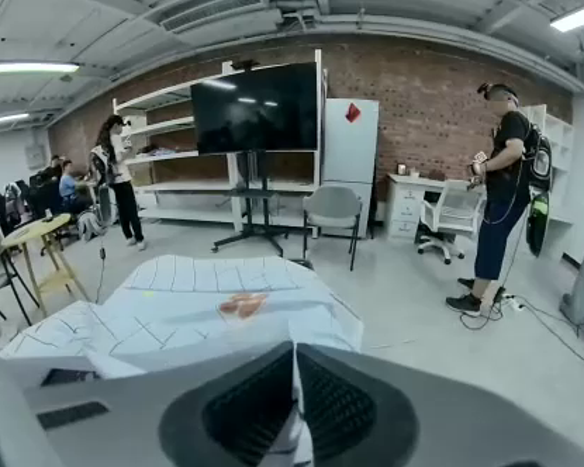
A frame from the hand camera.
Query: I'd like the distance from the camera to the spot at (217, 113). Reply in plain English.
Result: Approximately 1.83 meters.
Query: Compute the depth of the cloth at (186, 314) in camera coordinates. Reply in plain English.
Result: Maybe 0.49 meters.
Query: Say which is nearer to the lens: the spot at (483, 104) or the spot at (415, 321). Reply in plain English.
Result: The spot at (415, 321) is closest.
